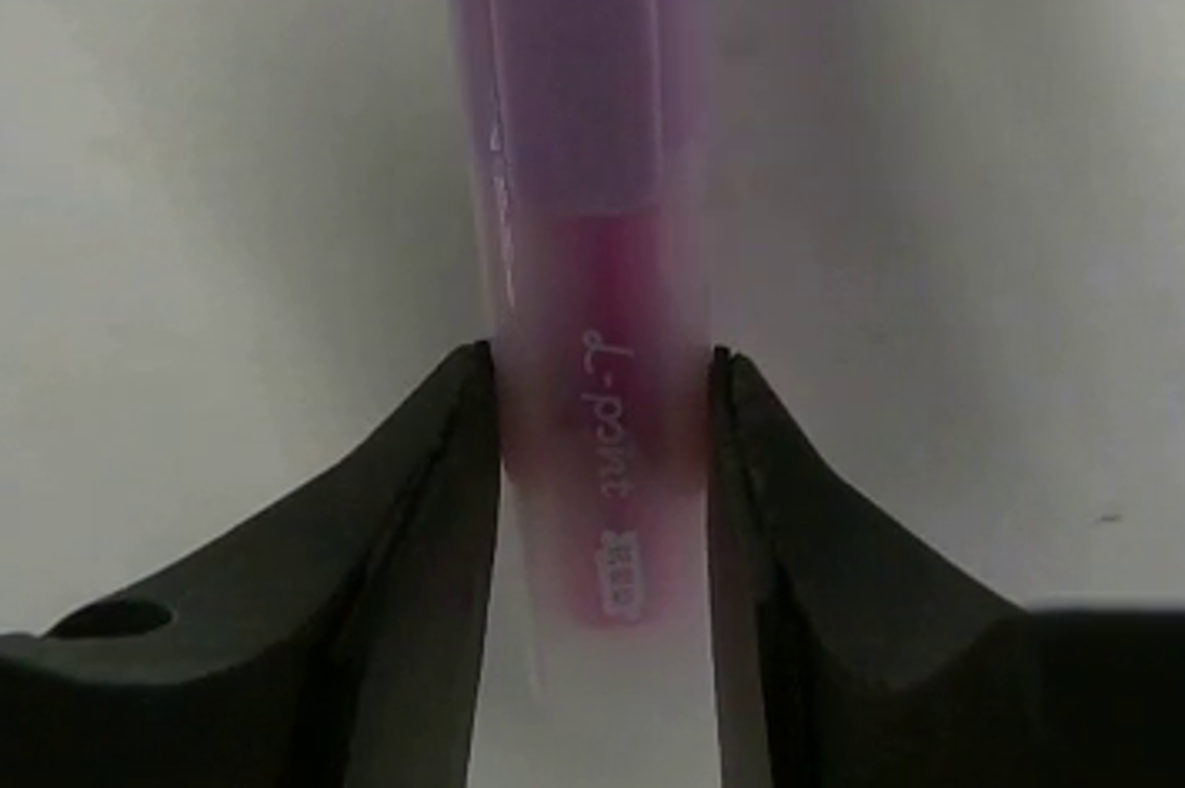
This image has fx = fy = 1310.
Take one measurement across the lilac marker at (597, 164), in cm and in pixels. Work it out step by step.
True size: about 2.3 cm
Opposite edges: (475, 167), (695, 162)
Size in pixels = sqrt((695 - 475)^2 + (167 - 162)^2) = 220 px
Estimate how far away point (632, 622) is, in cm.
15.4
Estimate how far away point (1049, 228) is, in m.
0.16
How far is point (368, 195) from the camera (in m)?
0.16
